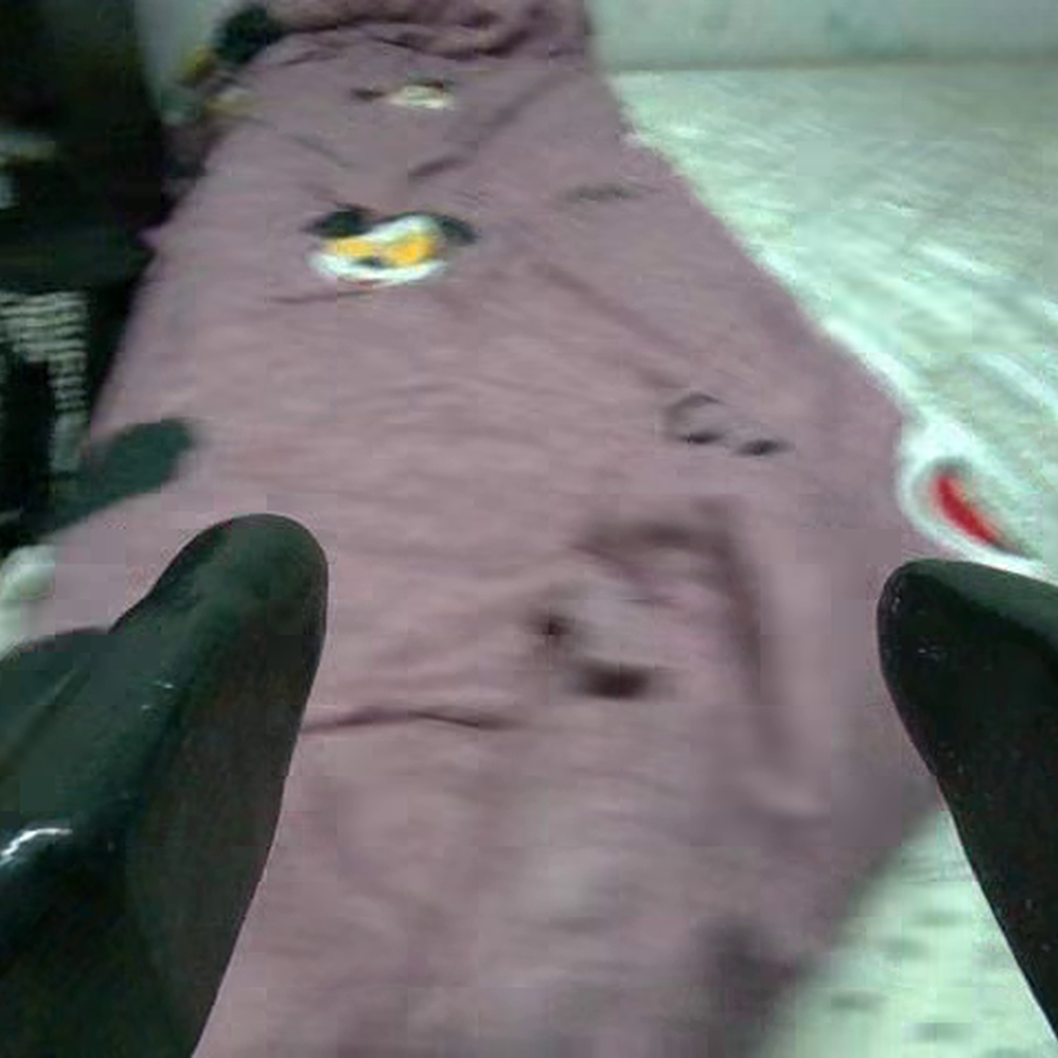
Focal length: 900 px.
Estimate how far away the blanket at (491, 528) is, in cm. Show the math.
Actual size ~ 35.7 cm
Edge pixels: (71, 528), (913, 528)
Size in the image = 913 - 71 = 842 px
Depth = focal length * actual size / size in the image = 900 * 35.7 / 842 = 38.2 cm
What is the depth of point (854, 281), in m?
0.650
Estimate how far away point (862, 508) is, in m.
0.375
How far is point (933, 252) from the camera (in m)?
0.693
